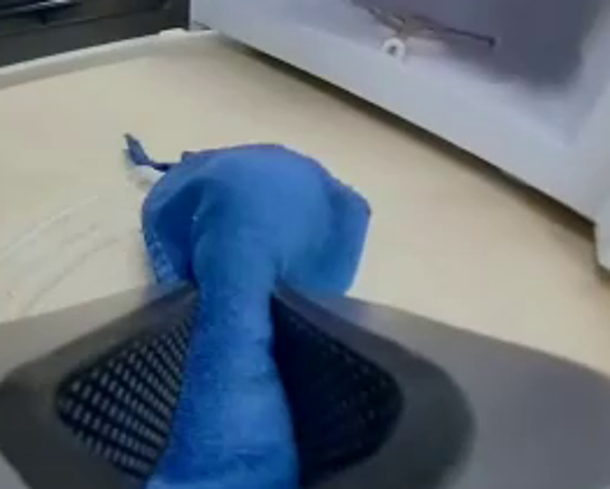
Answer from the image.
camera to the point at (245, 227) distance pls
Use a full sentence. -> Relative to the camera, the point at (245, 227) sits at a depth of 10.7 centimeters.
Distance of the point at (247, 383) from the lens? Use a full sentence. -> The z-distance from the camera to the point at (247, 383) is 9.5 centimeters.
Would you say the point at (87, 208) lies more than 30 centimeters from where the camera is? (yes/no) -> No
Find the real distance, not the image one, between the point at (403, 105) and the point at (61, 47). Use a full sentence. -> The point at (403, 105) and the point at (61, 47) are 24.3 centimeters apart.
